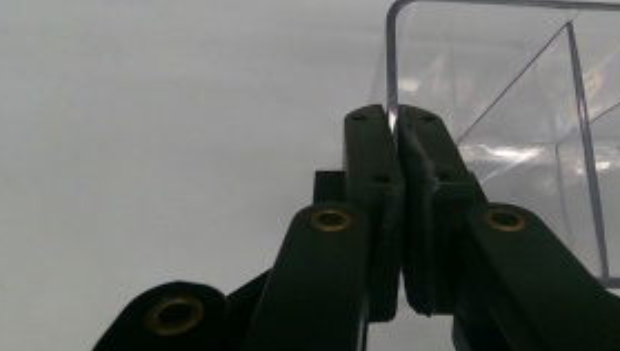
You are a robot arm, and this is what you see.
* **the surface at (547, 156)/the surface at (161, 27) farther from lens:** surface at (161, 27)
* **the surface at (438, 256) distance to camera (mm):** 80
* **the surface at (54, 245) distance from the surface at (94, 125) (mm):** 51
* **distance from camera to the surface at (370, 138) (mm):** 96
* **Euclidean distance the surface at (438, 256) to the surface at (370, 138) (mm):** 28
